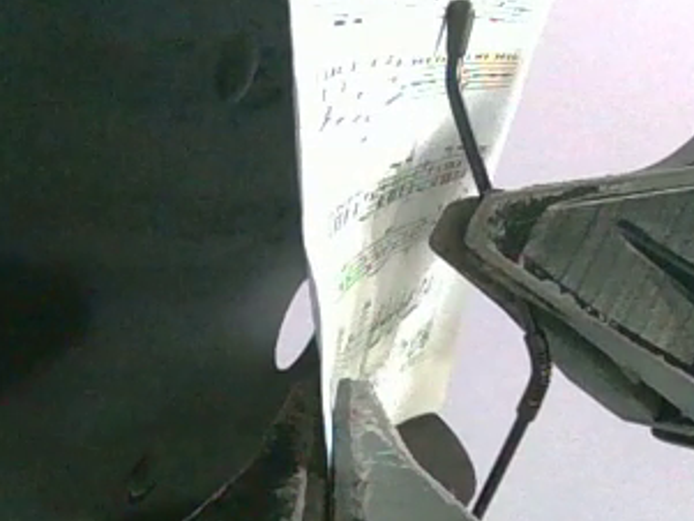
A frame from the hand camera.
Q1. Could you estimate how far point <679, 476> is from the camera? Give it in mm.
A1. approx. 648 millimeters

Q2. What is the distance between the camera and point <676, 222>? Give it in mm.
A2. approx. 215 millimeters

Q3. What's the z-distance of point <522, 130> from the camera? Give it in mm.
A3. approx. 636 millimeters

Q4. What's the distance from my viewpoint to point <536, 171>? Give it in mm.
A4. approx. 637 millimeters

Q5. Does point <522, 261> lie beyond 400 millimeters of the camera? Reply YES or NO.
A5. NO

